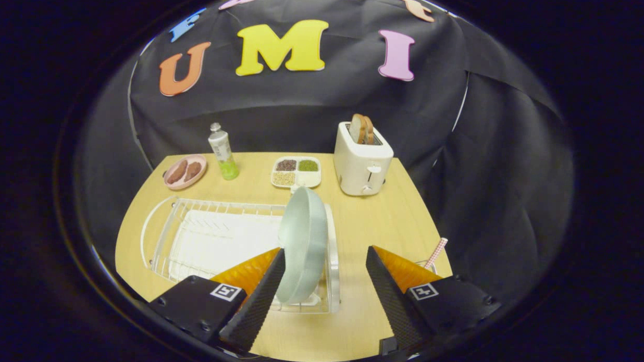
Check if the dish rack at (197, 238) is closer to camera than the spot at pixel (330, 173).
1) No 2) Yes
2) Yes

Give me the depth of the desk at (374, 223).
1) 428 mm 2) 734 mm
1) 428 mm

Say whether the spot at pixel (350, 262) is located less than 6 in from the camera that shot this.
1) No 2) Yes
1) No

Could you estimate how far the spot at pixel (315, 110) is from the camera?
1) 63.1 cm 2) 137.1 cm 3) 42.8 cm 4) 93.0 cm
1) 63.1 cm

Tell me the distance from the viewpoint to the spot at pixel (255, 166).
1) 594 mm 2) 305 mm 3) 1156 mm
1) 594 mm

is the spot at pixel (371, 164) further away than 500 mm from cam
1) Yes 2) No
2) No

